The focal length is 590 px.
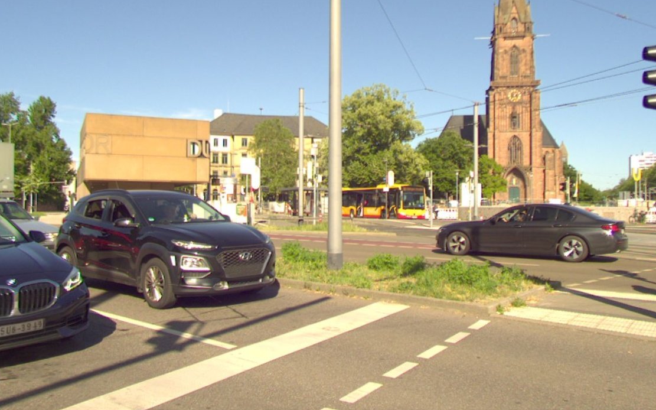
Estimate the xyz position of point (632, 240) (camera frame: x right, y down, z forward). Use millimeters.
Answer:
(7151, 801, 14265)

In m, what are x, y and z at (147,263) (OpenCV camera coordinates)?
(-2.43, 0.77, 7.81)

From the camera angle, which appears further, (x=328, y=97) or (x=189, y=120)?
(x=189, y=120)

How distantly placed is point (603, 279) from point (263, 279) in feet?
23.5

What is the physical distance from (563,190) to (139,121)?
101ft

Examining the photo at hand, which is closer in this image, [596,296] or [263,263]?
[263,263]

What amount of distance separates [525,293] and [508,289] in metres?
0.52

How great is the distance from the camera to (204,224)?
8179mm

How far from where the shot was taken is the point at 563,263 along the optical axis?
47.9 ft

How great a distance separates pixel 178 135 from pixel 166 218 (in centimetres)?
3650

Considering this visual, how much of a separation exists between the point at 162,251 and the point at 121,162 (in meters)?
37.9

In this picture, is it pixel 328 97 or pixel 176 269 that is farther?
pixel 328 97

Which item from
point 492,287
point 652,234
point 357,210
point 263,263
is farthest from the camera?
point 357,210

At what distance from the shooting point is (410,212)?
48006 mm

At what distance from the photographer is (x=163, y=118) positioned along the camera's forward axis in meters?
44.0

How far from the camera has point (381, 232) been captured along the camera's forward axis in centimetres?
2751

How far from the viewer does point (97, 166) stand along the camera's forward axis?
42.0 meters

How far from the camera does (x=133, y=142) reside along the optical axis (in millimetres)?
42997

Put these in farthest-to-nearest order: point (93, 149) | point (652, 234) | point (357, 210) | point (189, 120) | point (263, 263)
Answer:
point (357, 210), point (189, 120), point (93, 149), point (652, 234), point (263, 263)

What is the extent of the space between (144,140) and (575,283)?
37.3 metres

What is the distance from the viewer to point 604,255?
14588 mm

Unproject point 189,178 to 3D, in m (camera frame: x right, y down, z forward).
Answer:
(-10.71, -1.97, 44.77)

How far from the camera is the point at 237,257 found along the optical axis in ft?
25.4
